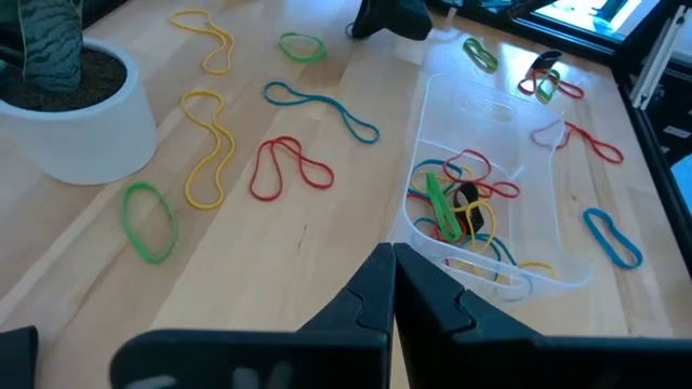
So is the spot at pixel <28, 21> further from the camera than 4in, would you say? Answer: yes
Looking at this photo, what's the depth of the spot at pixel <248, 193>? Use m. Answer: around 0.311m
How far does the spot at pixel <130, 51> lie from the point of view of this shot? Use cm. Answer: around 38.5cm
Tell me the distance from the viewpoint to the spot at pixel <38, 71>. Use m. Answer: around 0.222m
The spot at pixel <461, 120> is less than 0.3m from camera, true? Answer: no
